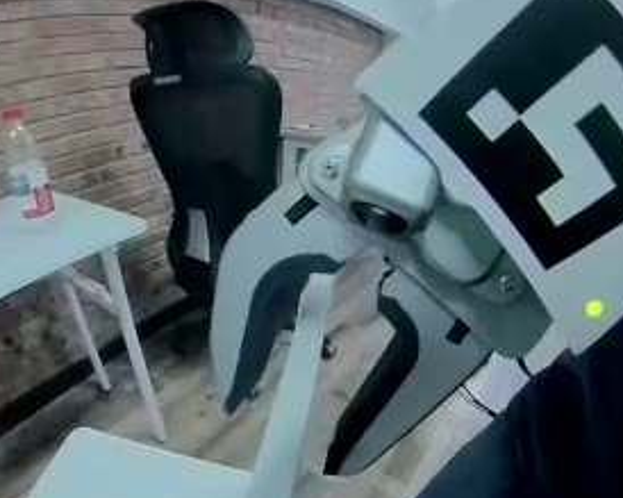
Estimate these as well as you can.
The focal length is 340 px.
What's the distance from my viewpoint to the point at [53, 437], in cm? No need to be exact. 82 cm
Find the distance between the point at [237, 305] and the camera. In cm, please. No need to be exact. 15 cm
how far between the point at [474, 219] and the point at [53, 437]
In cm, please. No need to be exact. 129 cm
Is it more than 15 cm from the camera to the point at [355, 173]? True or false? false
